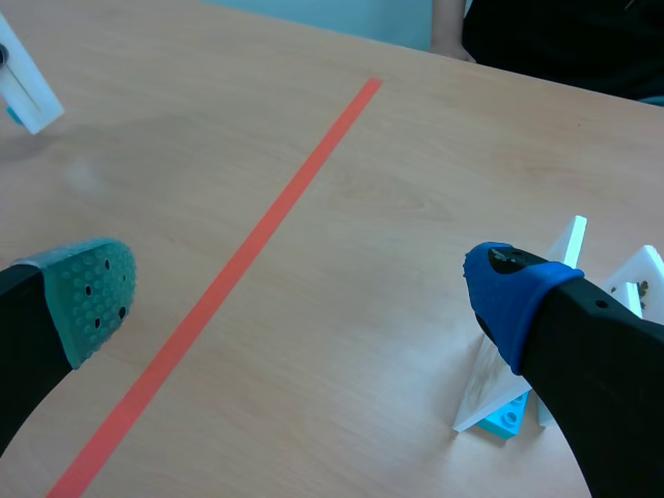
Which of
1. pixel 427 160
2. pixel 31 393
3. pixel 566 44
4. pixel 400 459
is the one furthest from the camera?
pixel 566 44

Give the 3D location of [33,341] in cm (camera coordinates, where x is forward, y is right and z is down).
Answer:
(8.0, -6.1, 1.9)

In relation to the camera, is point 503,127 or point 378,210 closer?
point 378,210

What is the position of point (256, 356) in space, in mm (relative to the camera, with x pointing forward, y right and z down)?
(328, -66, 89)

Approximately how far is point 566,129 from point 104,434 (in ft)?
1.86

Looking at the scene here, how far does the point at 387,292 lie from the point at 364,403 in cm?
9.9

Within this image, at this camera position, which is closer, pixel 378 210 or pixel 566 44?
pixel 378 210

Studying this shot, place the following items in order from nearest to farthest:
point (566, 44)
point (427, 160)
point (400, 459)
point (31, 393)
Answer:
point (31, 393), point (400, 459), point (427, 160), point (566, 44)

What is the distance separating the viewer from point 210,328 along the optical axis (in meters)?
0.34

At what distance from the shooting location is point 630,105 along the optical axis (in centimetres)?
51.9

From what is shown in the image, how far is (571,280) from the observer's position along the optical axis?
84 mm

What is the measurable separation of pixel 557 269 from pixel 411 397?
25.0cm

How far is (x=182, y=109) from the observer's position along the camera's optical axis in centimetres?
51.4

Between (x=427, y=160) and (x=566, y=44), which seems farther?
(x=566, y=44)

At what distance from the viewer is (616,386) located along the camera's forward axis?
67 mm

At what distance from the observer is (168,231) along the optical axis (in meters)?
0.40

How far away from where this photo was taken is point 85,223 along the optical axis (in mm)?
409

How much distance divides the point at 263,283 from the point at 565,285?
0.31 m

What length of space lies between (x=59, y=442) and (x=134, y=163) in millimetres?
292

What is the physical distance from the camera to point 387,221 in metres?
0.41

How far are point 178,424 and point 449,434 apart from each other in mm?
200

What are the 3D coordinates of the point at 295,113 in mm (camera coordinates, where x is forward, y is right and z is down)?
(507, -54, -167)

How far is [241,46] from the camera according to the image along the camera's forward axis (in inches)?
23.65
